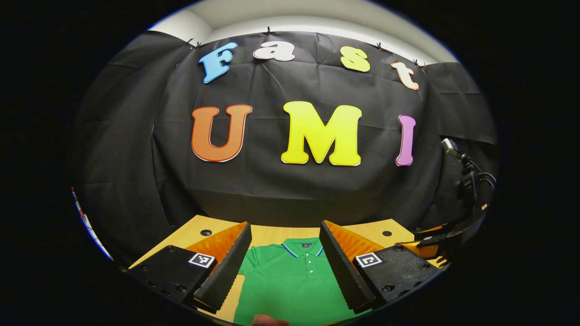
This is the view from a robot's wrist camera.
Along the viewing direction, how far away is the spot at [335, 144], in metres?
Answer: 0.572
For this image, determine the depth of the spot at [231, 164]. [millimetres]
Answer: 591
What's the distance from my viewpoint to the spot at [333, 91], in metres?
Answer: 0.557
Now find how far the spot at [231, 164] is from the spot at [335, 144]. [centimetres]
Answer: 45.3
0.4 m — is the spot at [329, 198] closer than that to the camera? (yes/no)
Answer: No.
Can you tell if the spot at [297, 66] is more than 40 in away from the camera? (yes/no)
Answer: No.
